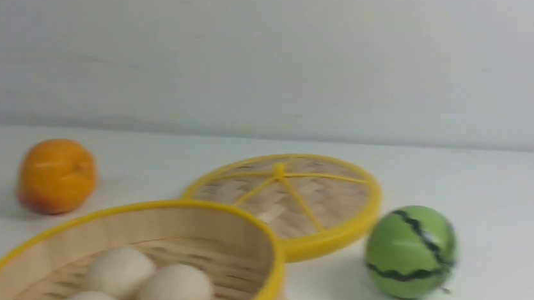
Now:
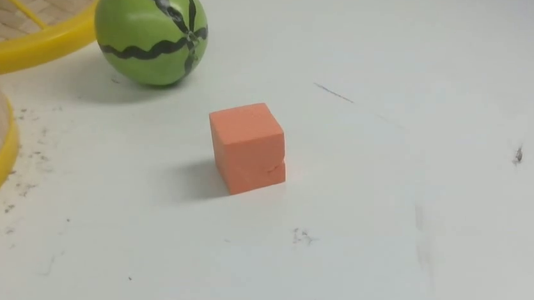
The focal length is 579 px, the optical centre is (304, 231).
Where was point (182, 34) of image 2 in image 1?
[436, 265]
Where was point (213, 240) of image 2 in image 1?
out of view
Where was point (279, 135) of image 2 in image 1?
out of view
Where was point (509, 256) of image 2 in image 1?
out of view
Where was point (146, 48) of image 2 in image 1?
[404, 273]
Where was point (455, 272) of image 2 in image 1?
out of view
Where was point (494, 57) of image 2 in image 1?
out of view
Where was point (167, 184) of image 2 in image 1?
out of view
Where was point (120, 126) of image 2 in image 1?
out of view
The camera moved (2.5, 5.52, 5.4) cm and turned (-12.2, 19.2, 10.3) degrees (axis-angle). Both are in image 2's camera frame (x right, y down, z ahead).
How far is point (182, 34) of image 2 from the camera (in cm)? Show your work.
Match in image 1: (436, 265)
Lens distortion: small
Corrected for the turn = (436, 265) rotated by (12.2, -19.2, -10.3) degrees = (233, 134)
Shift in y = 134 - 34 = 100 px
Pixels from centre = 134 - 231 = -97 px
Depth = (focal length * move down - pixels from centre * move ahead) / shift = (579 * 5.52 - (-97) * 5.4) / 100 = (3196.08 - (-523.8)) / 100 = 3719.88 / 100 = 37.2 cm
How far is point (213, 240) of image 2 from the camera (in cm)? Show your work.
Match in image 1: out of view, so can't triangulate
Estimated depth ~ 30.0 cm
